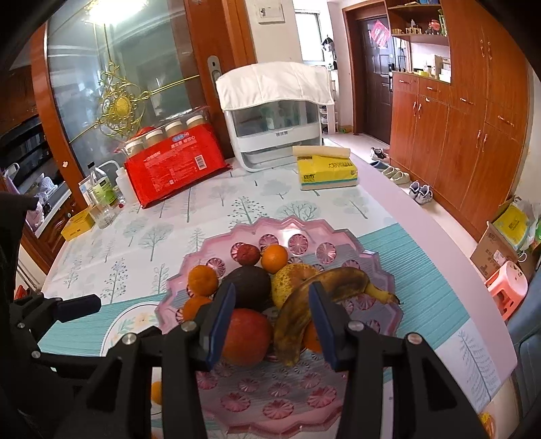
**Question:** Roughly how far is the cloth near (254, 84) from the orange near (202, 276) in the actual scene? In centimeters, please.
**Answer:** Best guess: 44.3 centimeters.

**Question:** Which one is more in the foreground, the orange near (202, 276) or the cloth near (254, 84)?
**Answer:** Pretty sure it's the orange.

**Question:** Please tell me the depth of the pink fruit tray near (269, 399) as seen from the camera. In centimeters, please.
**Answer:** It's roughly 15.5 centimeters from the lens.

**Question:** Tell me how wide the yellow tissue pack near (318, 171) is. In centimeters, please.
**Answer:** 7.3 centimeters wide.

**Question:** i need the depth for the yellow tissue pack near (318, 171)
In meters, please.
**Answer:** Approximately 0.430 meters.

